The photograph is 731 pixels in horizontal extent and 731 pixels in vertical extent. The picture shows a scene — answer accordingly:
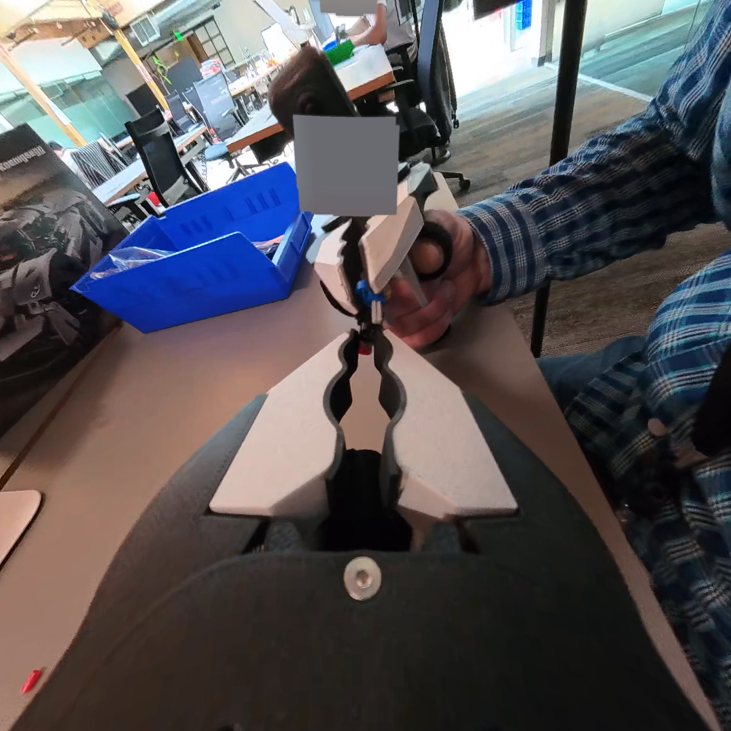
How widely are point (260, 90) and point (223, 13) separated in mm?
1715

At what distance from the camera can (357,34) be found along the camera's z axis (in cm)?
193.3

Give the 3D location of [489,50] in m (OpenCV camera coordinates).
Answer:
(1.496, -3.820, 3.714)

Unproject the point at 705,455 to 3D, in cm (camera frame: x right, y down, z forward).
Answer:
(14.7, 3.9, 13.3)

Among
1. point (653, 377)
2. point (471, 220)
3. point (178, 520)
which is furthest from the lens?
point (471, 220)

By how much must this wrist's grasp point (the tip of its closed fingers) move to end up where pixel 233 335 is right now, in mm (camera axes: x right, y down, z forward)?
(-170, -23, 244)

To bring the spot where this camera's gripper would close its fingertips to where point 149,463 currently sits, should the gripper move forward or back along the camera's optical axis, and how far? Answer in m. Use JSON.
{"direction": "forward", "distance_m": 0.149}

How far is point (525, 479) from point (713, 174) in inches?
10.83

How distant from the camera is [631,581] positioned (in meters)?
0.145

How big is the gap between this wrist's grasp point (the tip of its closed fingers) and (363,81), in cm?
154.7

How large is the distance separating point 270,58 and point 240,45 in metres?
1.035

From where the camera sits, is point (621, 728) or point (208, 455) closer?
point (621, 728)

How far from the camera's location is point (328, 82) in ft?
0.598

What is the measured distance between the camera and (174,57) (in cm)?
495.8

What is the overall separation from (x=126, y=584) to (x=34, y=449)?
19.75 inches

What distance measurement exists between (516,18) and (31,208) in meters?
5.257

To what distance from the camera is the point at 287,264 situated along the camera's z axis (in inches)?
15.42

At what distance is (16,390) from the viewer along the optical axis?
43.9 cm

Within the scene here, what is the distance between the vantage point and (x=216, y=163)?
3760 millimetres

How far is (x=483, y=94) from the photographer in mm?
3104

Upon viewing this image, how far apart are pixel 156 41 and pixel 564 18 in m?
7.597

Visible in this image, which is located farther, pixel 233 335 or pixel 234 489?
pixel 233 335

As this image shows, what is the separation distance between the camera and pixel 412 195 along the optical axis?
0.152m

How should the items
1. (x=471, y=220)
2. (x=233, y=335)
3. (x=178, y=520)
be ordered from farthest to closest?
1. (x=233, y=335)
2. (x=471, y=220)
3. (x=178, y=520)

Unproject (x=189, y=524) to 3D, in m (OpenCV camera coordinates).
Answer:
(-0.035, 0.031, 0.060)

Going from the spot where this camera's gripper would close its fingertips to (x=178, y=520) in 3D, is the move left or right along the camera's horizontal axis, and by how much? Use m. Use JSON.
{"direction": "left", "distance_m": 0.037}

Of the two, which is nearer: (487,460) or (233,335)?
(487,460)
